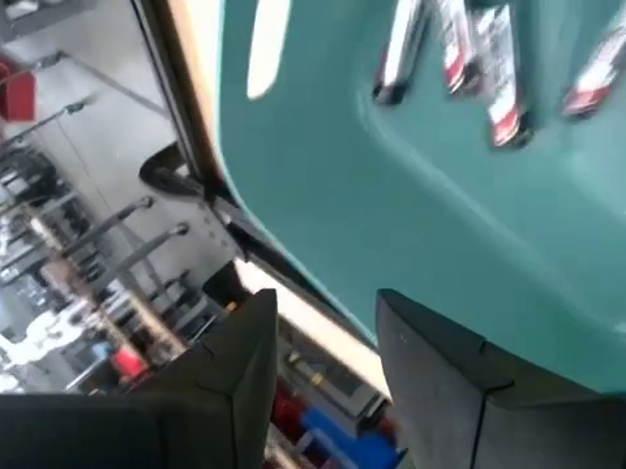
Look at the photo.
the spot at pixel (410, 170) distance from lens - 20.8 cm.
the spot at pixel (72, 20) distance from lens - 268.5 cm.
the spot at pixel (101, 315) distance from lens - 330.0 cm.
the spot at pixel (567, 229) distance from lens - 17.7 cm.
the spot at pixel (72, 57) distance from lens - 311.5 cm.
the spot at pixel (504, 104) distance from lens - 15.7 cm.
